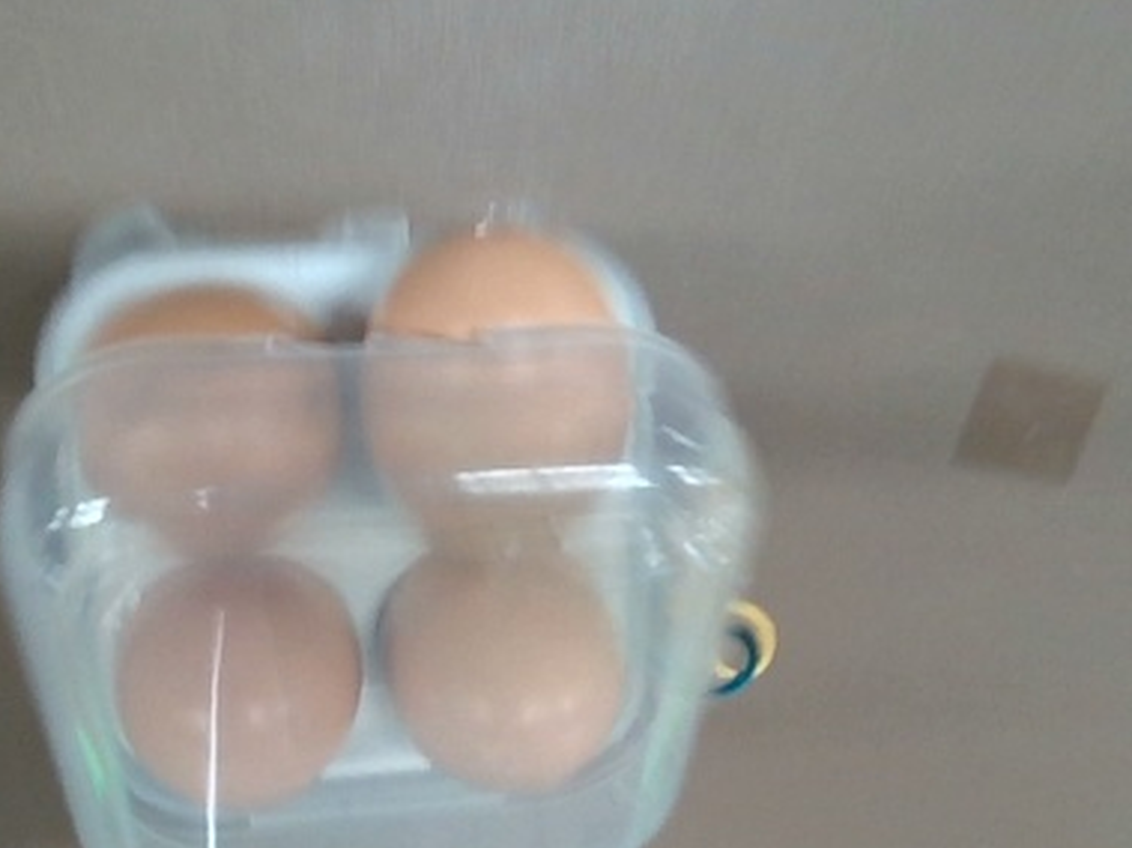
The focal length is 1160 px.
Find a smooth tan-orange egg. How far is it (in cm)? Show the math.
Location: (213, 437)
Opposite edges: (207, 285), (207, 550)
Size in pixels = 550 - 285 = 265 px
True size: about 4.2 cm
Distance = focal length * true size / size in pixels = 1160 * 4.2 / 265 = 18.4 cm
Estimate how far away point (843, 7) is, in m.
0.21
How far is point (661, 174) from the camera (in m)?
0.22
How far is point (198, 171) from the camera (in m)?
0.21
